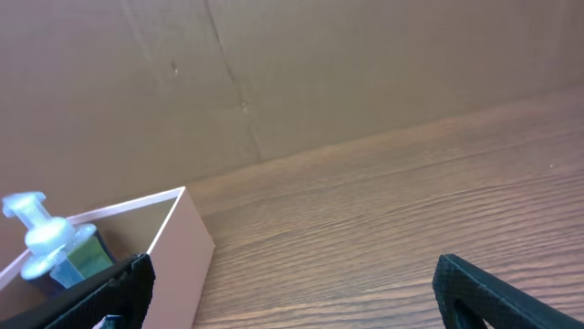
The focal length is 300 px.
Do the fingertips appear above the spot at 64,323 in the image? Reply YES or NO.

YES

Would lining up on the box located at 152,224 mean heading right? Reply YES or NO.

NO

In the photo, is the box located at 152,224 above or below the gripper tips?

above

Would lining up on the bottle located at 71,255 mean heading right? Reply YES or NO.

NO

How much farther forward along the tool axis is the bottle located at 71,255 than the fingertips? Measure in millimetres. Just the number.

185

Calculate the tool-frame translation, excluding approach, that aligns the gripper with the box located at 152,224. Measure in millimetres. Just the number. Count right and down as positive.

-190, 175

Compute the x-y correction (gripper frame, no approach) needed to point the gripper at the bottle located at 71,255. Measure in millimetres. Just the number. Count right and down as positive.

-247, 161

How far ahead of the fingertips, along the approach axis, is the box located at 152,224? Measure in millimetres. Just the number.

262

